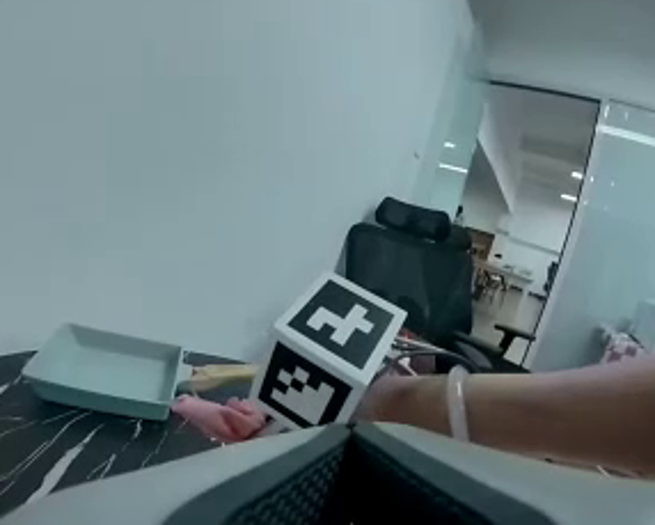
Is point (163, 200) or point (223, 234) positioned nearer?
point (163, 200)

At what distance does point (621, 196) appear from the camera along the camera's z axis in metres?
1.989

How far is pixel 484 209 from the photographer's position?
3752 millimetres

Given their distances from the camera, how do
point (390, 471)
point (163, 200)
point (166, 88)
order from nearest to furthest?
point (390, 471) < point (166, 88) < point (163, 200)

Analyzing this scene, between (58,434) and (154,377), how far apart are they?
7.16 inches

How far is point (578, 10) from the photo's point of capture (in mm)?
1967

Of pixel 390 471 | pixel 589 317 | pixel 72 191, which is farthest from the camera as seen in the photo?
pixel 589 317

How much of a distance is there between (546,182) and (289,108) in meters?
3.313

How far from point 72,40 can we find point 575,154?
3641mm

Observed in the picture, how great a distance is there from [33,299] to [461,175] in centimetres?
264.5

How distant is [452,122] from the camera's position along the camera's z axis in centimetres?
212.4

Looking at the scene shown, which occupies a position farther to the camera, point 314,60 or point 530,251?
point 530,251

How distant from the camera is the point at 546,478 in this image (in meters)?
0.063

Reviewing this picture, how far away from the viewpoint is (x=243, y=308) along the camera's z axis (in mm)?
1115

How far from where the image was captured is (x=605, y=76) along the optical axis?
1.948 meters

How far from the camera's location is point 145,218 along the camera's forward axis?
743 millimetres

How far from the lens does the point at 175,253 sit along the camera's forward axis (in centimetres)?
83.9

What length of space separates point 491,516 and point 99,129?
2.576 feet

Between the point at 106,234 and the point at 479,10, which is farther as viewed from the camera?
the point at 479,10

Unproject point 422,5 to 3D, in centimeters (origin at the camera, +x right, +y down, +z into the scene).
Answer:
(44.0, -124.0, 139.1)

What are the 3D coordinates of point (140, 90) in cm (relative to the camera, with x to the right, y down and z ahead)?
(-39.0, -35.1, 63.0)

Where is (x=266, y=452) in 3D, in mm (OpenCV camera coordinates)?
(-17, 51, 87)

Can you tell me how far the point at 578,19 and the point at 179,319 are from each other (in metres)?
3.333
